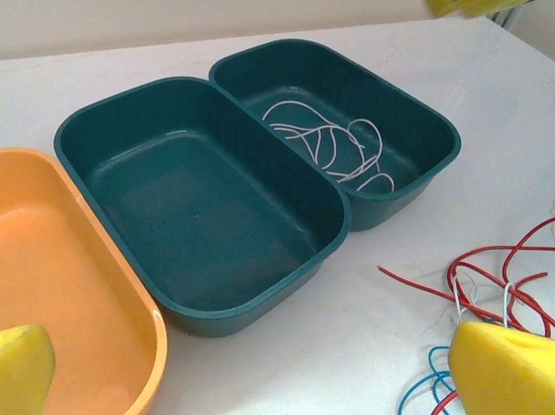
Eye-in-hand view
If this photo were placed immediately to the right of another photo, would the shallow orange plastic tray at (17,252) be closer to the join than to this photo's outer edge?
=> Yes
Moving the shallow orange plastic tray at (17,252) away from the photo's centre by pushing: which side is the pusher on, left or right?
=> Right
